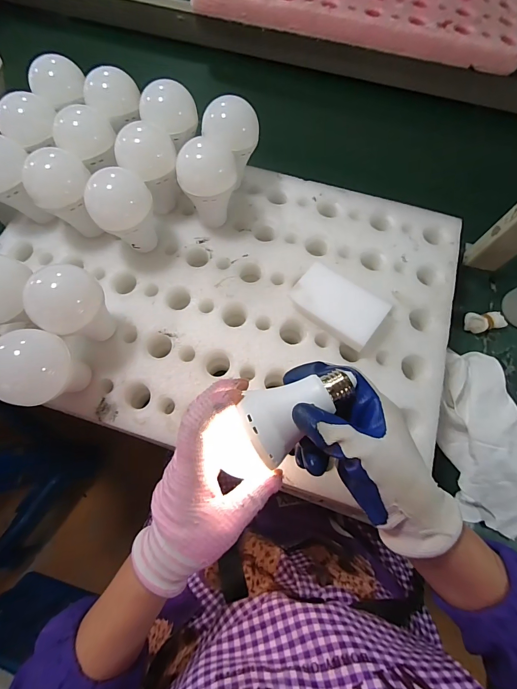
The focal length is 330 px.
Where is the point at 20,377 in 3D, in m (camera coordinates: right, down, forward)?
(-0.198, 0.027, 0.271)

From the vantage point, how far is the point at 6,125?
1.188 feet

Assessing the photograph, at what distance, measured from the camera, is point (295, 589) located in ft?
1.156

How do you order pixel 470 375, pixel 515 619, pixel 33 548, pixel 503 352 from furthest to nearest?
1. pixel 33 548
2. pixel 503 352
3. pixel 470 375
4. pixel 515 619

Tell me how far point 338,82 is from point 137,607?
89.7 centimetres

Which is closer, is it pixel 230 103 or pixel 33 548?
pixel 230 103

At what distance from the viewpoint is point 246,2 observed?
1.777 feet

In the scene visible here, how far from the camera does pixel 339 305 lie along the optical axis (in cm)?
35.3

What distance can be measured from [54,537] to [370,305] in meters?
1.215

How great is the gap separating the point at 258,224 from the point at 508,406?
14.61 inches

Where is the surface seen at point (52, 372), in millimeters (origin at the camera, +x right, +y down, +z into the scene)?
(-177, 24, 280)

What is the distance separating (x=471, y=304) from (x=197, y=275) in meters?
0.381

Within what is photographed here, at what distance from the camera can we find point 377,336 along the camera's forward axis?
38.2 centimetres

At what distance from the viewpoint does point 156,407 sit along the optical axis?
34.6 cm

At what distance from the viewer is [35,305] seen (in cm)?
28.7

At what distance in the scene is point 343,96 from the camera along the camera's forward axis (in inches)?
27.61

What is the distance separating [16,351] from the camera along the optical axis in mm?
270

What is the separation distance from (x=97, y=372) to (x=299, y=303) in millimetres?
233

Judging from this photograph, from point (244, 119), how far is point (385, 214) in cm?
20.9

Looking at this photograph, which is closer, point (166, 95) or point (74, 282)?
point (74, 282)

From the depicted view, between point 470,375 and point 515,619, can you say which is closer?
point 515,619

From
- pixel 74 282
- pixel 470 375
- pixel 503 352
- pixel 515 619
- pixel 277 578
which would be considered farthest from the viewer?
pixel 503 352

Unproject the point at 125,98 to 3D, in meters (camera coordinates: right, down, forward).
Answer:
(-0.158, -0.292, 0.386)
